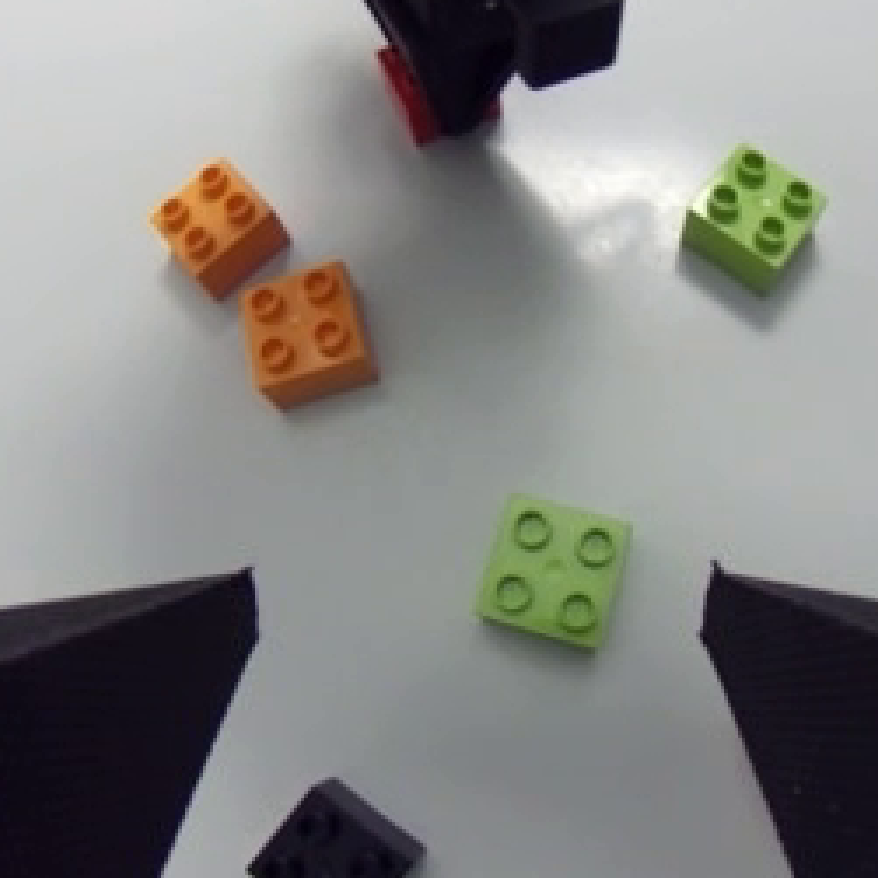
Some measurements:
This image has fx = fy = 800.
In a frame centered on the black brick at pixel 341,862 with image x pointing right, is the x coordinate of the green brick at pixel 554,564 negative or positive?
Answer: positive
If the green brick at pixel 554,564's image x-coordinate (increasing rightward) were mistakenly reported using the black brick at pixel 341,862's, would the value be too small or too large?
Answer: too small
